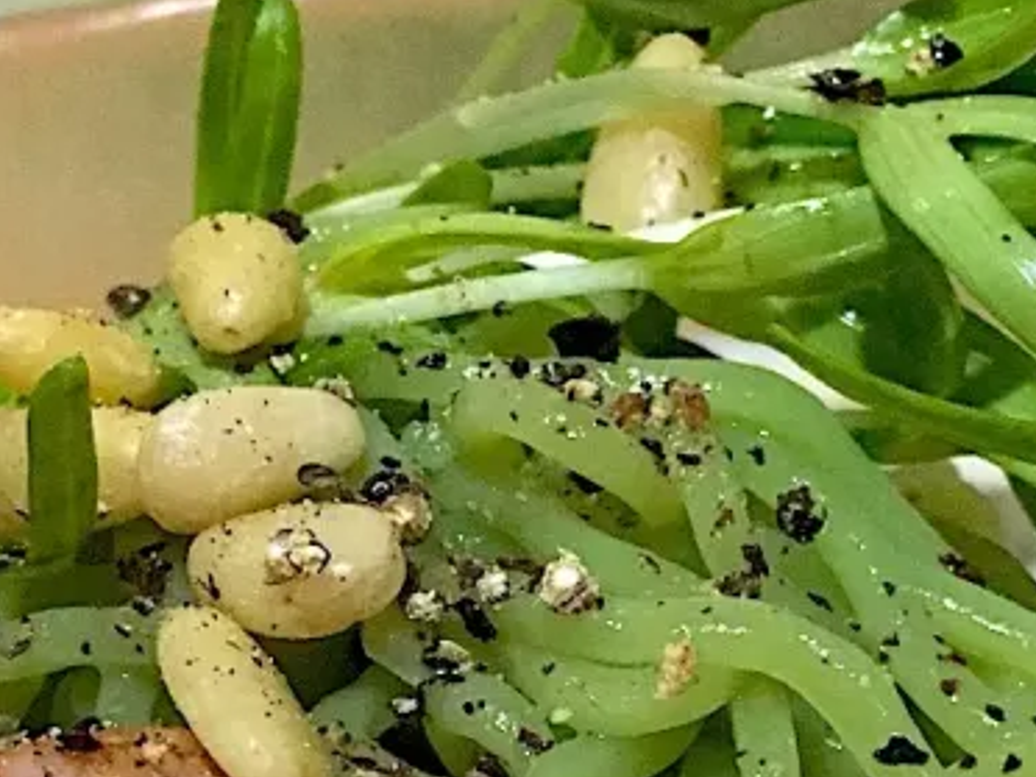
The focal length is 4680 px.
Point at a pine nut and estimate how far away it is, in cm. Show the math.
Position in the image: (243, 449)
Edge pixels: (137, 483), (357, 413)
Size in the image = √((357 − 137)² + (483 − 413)²) = 231 px
Actual size ≈ 1.4 cm
Depth = focal length × actual size ÷ size in the image = 4680 × 1.4 ÷ 231 = 28.4 cm
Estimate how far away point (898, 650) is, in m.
0.281
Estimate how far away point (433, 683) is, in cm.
28.0
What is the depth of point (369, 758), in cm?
28.0
